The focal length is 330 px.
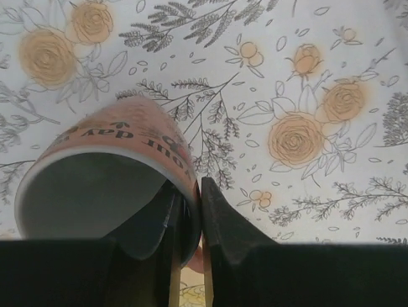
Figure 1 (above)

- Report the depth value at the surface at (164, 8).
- Around 8.1 inches
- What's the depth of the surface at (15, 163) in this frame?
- Around 9.9 inches
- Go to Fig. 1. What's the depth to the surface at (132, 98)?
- Around 7.9 inches
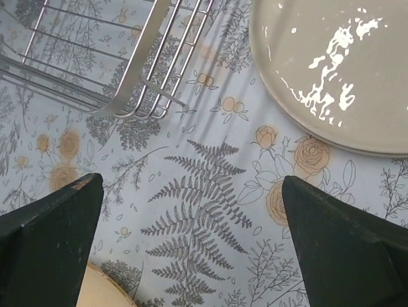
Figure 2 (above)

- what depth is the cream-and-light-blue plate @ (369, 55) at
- Around 9.4 inches
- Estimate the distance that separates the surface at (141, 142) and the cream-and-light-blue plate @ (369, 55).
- Around 8.2 inches
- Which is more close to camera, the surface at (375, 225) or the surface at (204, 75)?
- The surface at (375, 225)
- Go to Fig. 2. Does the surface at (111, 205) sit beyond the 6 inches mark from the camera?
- Yes
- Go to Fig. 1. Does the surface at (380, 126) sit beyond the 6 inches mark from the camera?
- Yes
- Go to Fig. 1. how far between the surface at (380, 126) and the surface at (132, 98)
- Around 6.7 inches
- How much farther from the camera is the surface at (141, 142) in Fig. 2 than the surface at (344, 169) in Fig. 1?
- 3.0 inches
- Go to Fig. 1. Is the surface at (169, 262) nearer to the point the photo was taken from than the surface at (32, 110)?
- Yes
